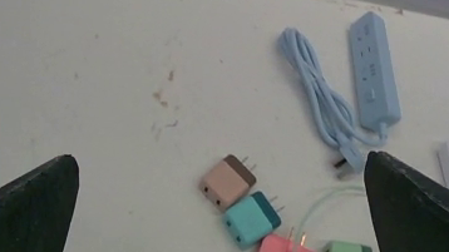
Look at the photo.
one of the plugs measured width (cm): 5
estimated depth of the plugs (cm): 50
